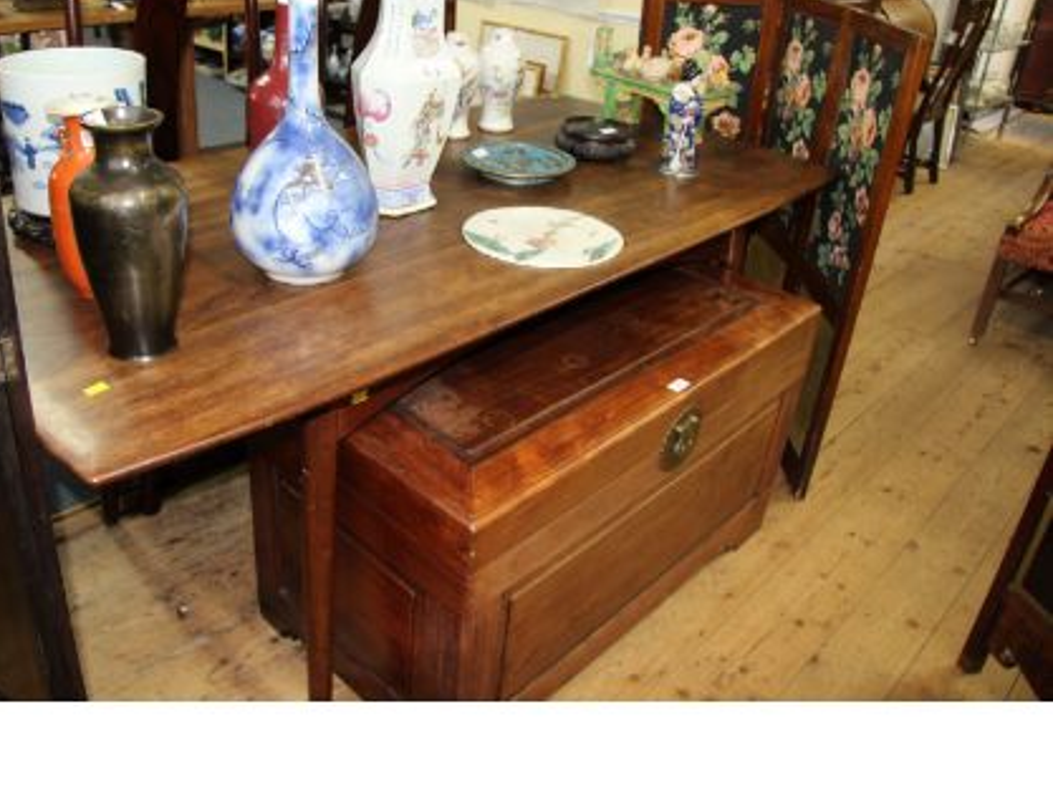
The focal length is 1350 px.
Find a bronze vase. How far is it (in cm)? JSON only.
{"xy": [132, 230], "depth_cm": 156.1}
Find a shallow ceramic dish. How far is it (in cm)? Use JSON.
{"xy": [541, 235], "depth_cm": 206.4}
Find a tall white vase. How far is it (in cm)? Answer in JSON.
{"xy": [405, 92], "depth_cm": 198.0}
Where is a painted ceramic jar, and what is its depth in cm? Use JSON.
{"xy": [304, 177], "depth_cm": 174.7}
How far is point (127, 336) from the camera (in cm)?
163.6
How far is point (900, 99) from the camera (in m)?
2.327
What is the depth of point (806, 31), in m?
2.634
